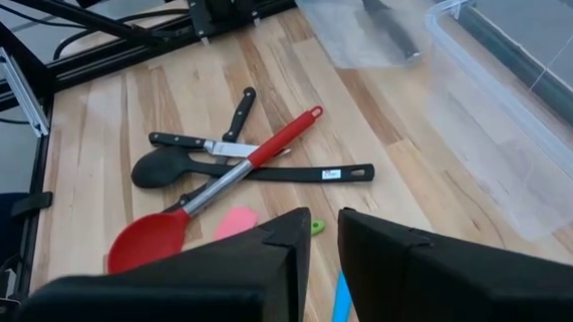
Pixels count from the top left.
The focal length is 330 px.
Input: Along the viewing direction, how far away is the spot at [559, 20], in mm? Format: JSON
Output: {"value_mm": 384}
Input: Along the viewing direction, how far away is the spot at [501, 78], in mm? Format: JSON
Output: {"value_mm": 466}
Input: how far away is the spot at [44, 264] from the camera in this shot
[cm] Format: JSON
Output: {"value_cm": 43.6}
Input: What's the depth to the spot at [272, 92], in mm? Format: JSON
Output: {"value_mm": 538}
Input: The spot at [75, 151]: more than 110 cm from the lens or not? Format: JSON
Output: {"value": false}
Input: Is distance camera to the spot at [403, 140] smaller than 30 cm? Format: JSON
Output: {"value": false}
